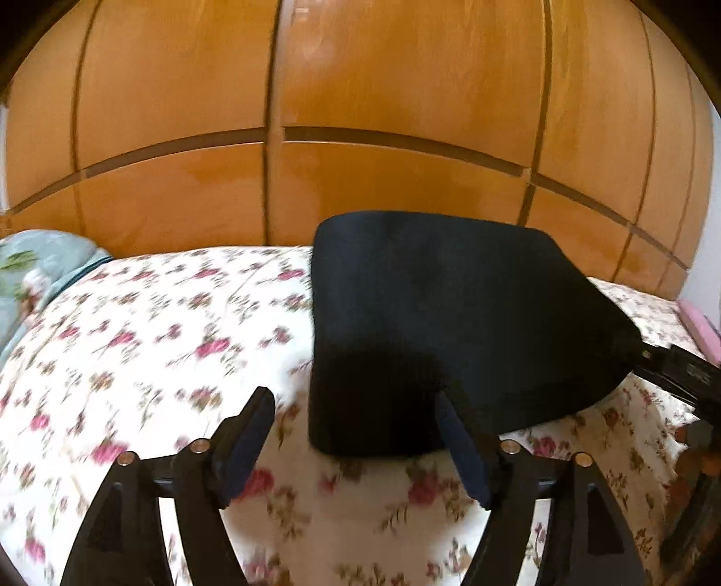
Operator: Could you estimate how far the spot at pixel [141, 365] is from the camera?
A) 17.3 cm B) 29.0 cm
Robot: A)
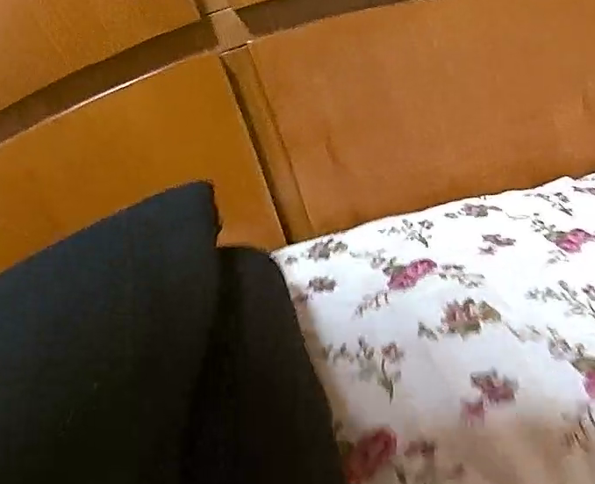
Operator: Could you estimate how far the spot at pixel [339, 138] is from the camera?
A) 70.3 cm B) 48.1 cm C) 32.9 cm D) 102.8 cm
Robot: C)
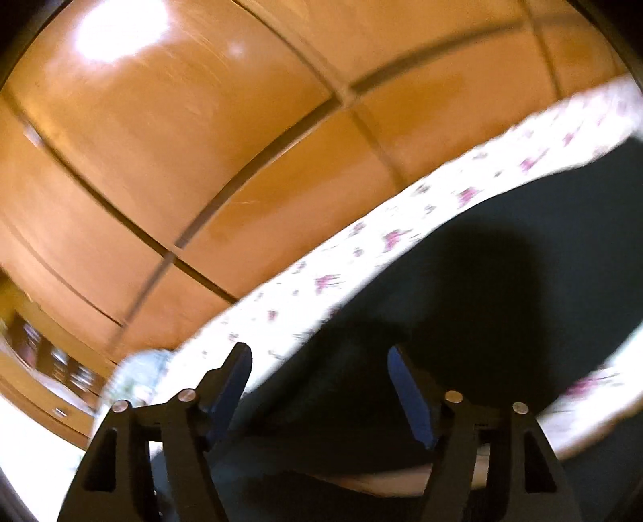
Operator: Could you estimate how far the spot at pixel [181, 178] is from the camera?
A) 10.9 cm B) 18.1 cm C) 6.6 cm D) 30.0 cm
Robot: D)
